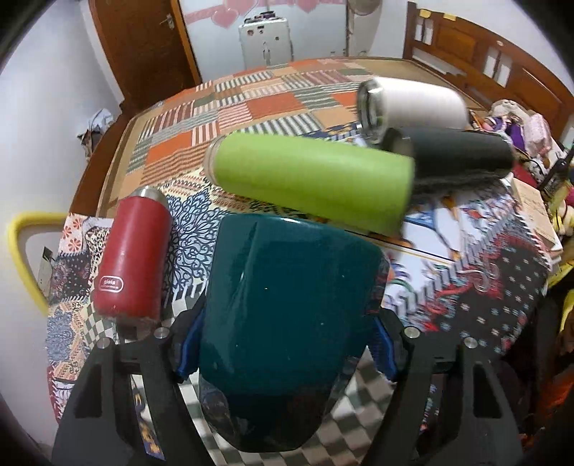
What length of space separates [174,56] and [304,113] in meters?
2.155

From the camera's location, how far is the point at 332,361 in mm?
66

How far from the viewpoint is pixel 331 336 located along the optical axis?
65 millimetres

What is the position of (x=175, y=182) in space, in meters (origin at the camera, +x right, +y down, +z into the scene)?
(-0.142, -0.061, 0.251)

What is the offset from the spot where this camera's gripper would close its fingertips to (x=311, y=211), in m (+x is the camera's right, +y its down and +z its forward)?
(0.019, -0.050, 0.042)

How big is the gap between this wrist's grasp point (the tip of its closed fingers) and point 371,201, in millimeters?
79

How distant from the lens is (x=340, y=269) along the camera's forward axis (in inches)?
2.57

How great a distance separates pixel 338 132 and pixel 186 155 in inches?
19.27

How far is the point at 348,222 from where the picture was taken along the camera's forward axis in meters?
0.163

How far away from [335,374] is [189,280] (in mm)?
150

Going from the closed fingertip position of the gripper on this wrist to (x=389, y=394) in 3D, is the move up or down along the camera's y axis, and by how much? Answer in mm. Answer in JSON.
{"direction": "down", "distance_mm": 78}

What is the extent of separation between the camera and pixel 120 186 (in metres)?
0.556

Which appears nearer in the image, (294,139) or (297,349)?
(297,349)

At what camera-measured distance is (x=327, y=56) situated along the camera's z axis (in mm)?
1601

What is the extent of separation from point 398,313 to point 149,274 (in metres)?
0.189

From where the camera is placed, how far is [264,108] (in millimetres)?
672

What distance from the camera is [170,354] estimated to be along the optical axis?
64mm

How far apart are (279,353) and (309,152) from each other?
13.4 centimetres

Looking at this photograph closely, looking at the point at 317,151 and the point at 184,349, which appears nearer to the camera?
the point at 184,349

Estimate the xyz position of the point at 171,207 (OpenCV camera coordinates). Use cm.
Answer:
(-13.3, -2.7, 22.7)

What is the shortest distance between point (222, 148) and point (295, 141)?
65mm

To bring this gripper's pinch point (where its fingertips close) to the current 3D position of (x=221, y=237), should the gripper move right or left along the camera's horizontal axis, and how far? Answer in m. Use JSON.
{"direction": "left", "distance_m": 0.023}

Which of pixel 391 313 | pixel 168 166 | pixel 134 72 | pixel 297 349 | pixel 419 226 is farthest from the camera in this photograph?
pixel 134 72

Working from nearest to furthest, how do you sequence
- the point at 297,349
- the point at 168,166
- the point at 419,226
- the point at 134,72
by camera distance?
the point at 297,349
the point at 419,226
the point at 168,166
the point at 134,72

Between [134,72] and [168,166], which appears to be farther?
[134,72]

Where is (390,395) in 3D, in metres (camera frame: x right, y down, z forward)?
(0.070, 0.113, 0.107)

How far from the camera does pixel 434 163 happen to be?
0.152 metres
